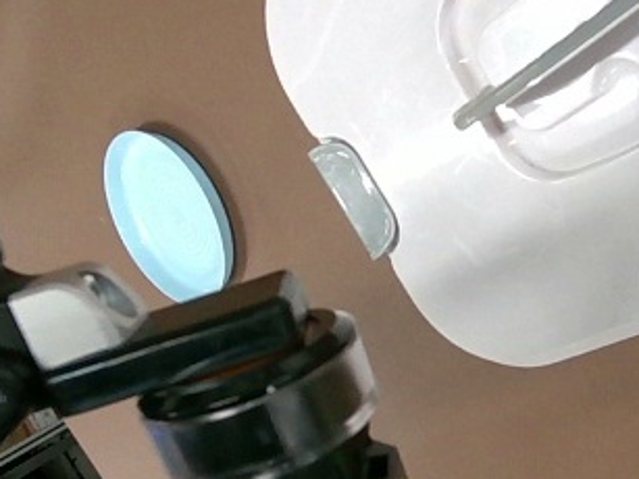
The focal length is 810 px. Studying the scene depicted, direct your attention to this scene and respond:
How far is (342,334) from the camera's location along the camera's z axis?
17.8 centimetres

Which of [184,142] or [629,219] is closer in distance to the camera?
[629,219]

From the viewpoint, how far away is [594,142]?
1.013 feet

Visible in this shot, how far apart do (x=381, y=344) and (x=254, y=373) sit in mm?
524

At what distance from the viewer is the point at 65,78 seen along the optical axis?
34.83 inches

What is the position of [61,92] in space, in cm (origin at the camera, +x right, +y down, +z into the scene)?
(-26.5, -15.1, 90.0)

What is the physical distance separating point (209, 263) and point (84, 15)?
25.9cm

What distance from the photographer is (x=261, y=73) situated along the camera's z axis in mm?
667

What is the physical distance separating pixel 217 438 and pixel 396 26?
9.31 inches

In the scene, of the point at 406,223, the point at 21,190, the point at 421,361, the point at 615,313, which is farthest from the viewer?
the point at 21,190

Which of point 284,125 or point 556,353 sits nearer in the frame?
point 556,353

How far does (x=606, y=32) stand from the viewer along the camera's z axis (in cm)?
28.8

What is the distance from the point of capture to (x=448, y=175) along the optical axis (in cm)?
36.6

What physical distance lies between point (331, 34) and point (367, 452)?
24.9 centimetres

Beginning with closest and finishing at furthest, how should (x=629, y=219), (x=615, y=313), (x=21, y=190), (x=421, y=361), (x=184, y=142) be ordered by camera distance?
(x=629, y=219) → (x=615, y=313) → (x=421, y=361) → (x=184, y=142) → (x=21, y=190)

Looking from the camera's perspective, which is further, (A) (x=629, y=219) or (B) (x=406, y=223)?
(B) (x=406, y=223)

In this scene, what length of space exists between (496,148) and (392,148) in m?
0.058

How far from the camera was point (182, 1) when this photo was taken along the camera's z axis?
70.2 centimetres

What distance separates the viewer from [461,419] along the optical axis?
655mm

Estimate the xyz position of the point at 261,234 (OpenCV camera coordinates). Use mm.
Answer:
(-51, -4, 750)

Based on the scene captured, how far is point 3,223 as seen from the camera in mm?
1159

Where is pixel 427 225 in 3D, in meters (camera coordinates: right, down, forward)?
(0.052, -0.006, 0.385)

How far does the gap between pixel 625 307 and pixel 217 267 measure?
1.724 feet
